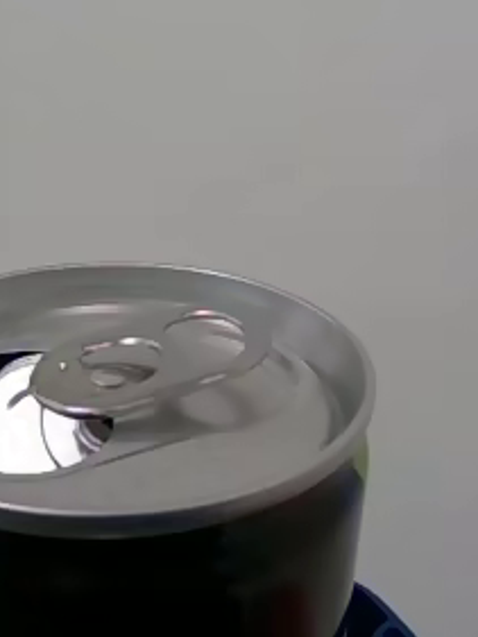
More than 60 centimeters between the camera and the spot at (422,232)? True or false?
False.
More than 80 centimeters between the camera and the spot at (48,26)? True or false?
False.
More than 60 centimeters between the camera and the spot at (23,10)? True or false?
False.
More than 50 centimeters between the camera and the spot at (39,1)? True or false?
False.
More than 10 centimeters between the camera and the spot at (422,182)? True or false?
True.
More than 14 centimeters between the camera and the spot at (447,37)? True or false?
True.
